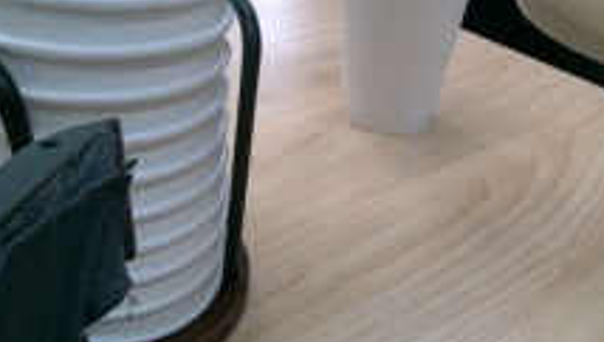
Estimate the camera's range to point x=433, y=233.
Roughly 31.4 cm.
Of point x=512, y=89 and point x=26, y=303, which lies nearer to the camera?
Point x=26, y=303.
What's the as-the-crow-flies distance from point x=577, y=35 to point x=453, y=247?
Roughly 17.0 cm.
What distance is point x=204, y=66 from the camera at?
Roughly 19.6 cm.
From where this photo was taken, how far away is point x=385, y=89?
Roughly 37.9 cm.
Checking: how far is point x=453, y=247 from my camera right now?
Roughly 30.5 cm.
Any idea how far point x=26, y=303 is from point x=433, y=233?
Roughly 26.2 cm.
